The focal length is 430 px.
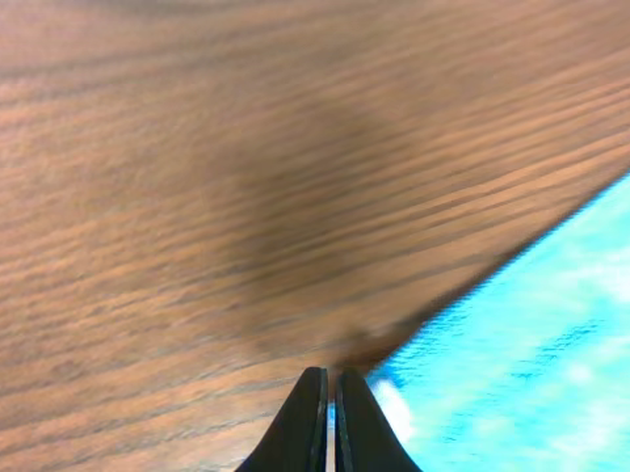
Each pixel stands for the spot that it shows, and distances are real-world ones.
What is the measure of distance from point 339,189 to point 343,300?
4.9cm

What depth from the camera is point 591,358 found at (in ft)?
0.555

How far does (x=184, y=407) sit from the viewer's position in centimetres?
17.3

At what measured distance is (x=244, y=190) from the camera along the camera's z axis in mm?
192

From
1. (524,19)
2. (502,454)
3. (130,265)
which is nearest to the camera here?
(502,454)

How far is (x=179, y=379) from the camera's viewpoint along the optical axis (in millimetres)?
175

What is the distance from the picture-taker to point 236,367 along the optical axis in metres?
0.176

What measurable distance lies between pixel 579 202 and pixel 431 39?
0.104 meters

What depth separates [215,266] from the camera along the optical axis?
18.5 cm

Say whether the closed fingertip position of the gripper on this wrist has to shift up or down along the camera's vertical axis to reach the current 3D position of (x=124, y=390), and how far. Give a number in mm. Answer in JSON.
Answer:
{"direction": "down", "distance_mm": 29}

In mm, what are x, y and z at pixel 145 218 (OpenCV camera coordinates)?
(-75, -8, 190)

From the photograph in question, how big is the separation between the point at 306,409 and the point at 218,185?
0.453 ft

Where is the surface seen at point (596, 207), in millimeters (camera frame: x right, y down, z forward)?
(125, -13, 183)

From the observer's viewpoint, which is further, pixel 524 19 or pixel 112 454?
pixel 524 19

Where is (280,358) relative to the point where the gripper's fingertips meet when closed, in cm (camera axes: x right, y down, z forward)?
(-1.6, 1.7, 8.1)

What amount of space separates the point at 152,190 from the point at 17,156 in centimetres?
6.6

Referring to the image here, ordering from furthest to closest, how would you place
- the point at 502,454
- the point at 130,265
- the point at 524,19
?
the point at 524,19, the point at 130,265, the point at 502,454

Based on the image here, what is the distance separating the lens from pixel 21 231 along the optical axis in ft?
0.625

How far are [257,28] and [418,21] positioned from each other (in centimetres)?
7.9

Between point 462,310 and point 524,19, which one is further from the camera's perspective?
point 524,19

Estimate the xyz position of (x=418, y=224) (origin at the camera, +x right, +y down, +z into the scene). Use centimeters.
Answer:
(4.5, -0.5, 18.7)

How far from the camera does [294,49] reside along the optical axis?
20.7cm

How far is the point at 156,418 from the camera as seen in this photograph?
172 millimetres

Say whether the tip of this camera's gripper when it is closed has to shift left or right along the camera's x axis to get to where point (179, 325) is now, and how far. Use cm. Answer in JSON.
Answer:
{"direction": "left", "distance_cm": 5.9}

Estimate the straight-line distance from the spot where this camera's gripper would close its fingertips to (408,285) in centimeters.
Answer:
9.5

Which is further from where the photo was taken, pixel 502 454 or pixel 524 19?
pixel 524 19

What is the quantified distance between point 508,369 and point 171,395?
137mm
